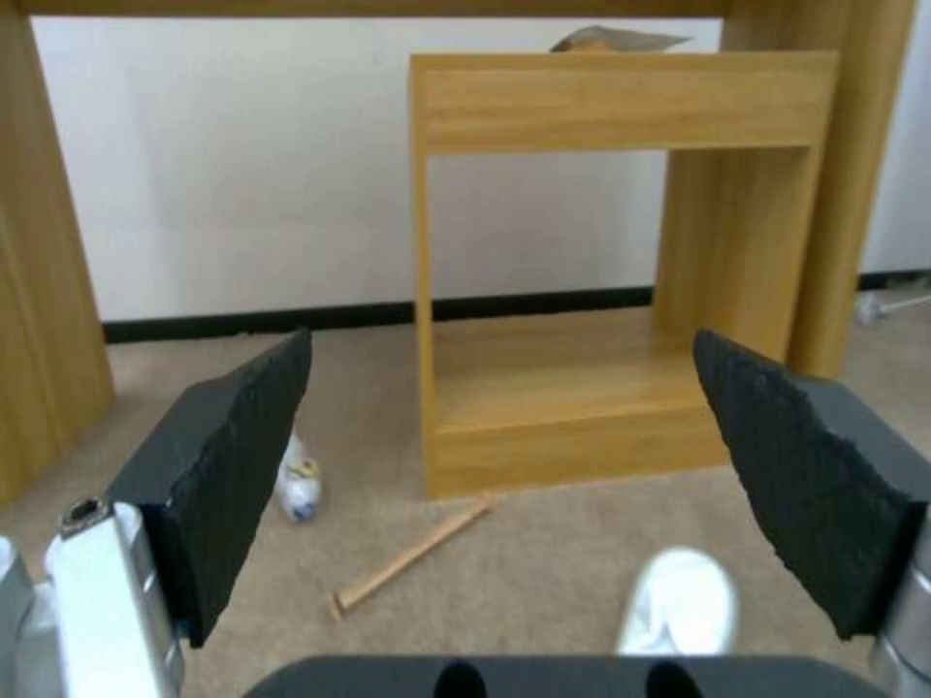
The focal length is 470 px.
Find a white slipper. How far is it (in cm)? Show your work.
Location: (679, 600)
Edge pixels: (626, 601), (738, 601)
Size in the image = 738 - 626 = 112 px
True size ≈ 13.2 cm
Distance = focal length * true size / size in the image = 470 * 13.2 / 112 = 55.4 cm
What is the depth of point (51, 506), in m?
0.74
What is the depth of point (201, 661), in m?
0.53
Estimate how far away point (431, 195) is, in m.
1.25
